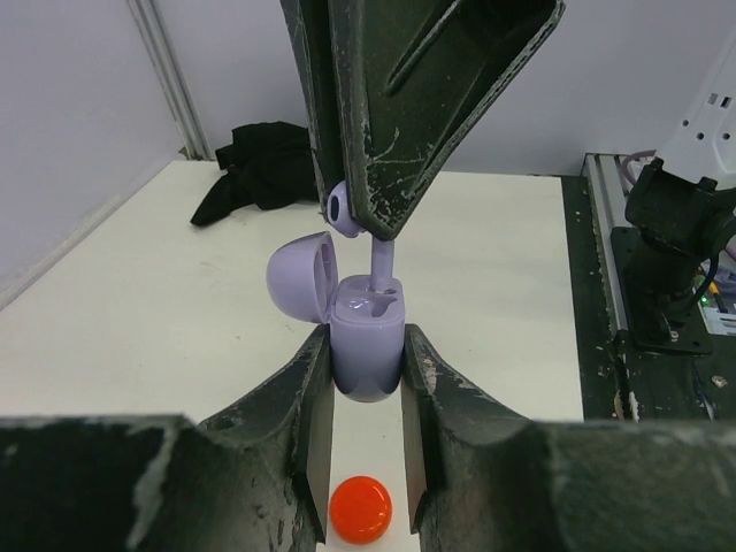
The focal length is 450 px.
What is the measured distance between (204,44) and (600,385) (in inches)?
31.16

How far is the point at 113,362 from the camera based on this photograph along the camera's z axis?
1.617 feet

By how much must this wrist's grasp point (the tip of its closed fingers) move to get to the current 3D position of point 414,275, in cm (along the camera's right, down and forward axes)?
(5.1, -1.9, 40.7)

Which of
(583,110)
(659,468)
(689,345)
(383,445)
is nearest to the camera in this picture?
(659,468)

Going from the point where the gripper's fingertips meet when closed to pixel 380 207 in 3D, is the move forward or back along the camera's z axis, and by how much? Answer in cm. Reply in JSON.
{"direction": "back", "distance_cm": 3.8}

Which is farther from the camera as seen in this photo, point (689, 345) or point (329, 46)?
point (689, 345)

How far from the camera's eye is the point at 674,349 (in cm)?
43.1

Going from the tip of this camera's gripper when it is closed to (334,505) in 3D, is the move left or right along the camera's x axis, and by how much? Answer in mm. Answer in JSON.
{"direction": "left", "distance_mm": 29}

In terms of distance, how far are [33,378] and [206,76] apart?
0.574 m

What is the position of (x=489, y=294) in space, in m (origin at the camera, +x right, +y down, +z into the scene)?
(0.133, 0.023, 0.522)

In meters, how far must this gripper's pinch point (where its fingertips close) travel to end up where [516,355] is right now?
0.346

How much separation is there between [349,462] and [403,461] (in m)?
0.047

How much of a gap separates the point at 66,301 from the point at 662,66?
2.865ft

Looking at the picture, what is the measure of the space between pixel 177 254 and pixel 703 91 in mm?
623

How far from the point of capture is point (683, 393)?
1.324 feet

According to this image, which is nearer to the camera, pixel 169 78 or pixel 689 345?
pixel 689 345

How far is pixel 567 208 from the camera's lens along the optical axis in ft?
2.099

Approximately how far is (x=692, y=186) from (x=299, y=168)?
1.600 feet

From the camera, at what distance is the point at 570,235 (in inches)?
23.38

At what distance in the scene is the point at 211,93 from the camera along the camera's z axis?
82.5cm

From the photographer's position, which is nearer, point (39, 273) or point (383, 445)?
point (383, 445)

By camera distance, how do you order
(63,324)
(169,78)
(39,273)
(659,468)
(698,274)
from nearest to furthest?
(659,468) → (698,274) → (63,324) → (39,273) → (169,78)

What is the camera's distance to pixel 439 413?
0.252 feet

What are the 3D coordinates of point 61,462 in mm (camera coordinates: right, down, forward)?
(-23, 14, 32)

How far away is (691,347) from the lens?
1.411 ft

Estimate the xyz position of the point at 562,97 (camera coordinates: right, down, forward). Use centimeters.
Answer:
(28.9, -27.4, 68.5)

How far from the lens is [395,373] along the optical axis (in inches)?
4.72
